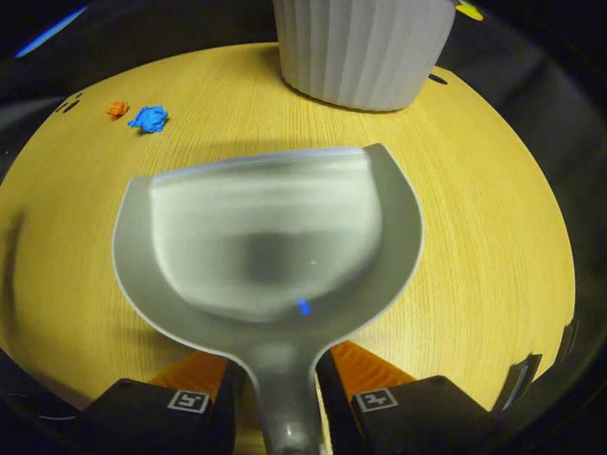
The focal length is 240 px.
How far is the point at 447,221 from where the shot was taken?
172mm

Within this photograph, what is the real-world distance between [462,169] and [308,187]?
175 mm

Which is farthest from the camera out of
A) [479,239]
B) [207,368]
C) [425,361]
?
[479,239]

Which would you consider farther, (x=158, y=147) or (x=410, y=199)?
(x=158, y=147)

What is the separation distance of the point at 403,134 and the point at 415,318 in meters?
0.197

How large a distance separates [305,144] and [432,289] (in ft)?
0.554

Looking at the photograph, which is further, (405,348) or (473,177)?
(473,177)

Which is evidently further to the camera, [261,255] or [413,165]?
[413,165]

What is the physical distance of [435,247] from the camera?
6.36 inches

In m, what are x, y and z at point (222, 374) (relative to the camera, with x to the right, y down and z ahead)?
(-0.036, 0.079, 0.085)

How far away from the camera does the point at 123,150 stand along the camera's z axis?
18.8 cm

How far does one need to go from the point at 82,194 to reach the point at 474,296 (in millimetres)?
394

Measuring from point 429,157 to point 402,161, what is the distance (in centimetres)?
3.7

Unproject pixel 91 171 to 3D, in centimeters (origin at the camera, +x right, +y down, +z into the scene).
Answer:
(-23.8, -7.8, 17.5)

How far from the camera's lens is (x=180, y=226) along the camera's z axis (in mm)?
152

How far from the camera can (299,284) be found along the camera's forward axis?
0.144 m

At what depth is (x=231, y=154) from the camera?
0.187 meters

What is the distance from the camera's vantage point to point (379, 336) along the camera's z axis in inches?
5.27

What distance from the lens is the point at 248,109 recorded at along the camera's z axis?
8.43 inches

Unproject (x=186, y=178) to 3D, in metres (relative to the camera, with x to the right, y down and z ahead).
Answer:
(-0.089, -0.044, 0.160)

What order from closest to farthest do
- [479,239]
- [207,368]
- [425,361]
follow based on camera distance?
[207,368] < [425,361] < [479,239]

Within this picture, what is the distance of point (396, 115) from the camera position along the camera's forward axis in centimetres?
22.4

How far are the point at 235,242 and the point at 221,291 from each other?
38 mm
